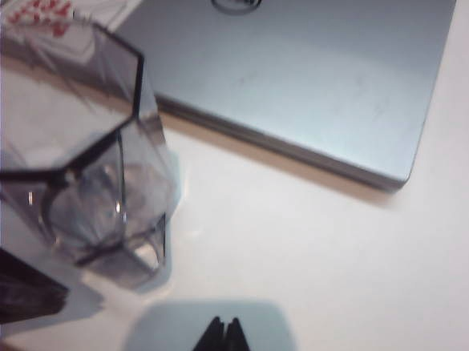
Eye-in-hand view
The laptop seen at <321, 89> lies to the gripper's right.
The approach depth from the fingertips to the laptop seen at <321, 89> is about 0.184 meters.
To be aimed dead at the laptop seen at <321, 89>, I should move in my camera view up.
